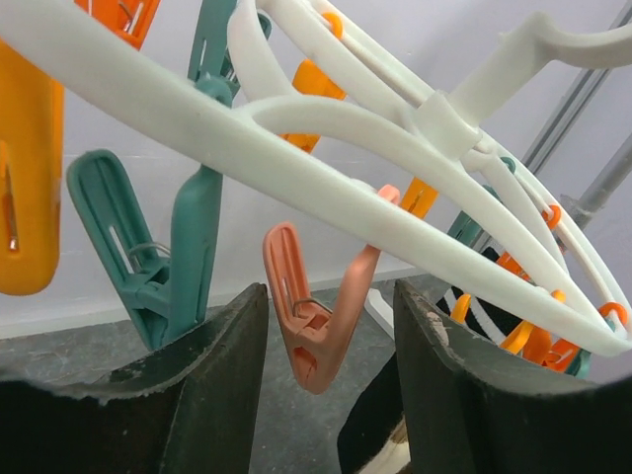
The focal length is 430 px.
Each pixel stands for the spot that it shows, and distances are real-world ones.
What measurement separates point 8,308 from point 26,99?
1.813 feet

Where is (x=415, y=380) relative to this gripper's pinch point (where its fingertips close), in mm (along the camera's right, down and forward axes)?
(19, 16, -45)

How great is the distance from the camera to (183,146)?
3.27 inches

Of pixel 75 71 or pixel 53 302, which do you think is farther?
pixel 53 302

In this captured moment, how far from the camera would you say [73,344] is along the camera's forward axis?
0.542 meters

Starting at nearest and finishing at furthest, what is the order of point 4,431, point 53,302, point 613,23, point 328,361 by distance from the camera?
point 4,431
point 328,361
point 53,302
point 613,23

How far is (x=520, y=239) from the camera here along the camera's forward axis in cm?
14.7

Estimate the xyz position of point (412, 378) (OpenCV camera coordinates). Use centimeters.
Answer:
(2.5, 3.6, 10.8)

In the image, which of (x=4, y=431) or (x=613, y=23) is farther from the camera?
(x=613, y=23)

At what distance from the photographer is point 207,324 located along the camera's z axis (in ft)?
0.342

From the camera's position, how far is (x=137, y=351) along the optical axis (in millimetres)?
558

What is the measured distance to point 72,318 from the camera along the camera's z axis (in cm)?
56.5

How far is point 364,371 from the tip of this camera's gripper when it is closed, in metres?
0.515

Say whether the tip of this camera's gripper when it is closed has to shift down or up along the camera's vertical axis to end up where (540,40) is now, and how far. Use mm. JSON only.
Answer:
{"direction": "up", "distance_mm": 84}

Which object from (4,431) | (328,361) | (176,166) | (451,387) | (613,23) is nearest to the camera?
(4,431)

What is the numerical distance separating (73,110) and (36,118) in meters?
0.383

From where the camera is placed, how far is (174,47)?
0.410 m

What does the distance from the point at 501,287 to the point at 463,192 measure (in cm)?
3.4

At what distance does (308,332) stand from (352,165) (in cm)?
49.0

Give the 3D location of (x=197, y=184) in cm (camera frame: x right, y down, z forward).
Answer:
(-2.7, -1.2, 10.0)

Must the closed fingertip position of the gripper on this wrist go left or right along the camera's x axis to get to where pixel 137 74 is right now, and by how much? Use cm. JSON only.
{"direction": "left", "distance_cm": 3.6}

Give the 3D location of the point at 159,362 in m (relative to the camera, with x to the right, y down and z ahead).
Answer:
(-0.030, 0.024, 0.082)

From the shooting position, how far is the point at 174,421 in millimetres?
61

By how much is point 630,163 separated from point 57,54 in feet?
1.424

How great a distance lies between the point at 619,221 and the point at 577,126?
17.3 centimetres

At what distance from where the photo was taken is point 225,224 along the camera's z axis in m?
0.587
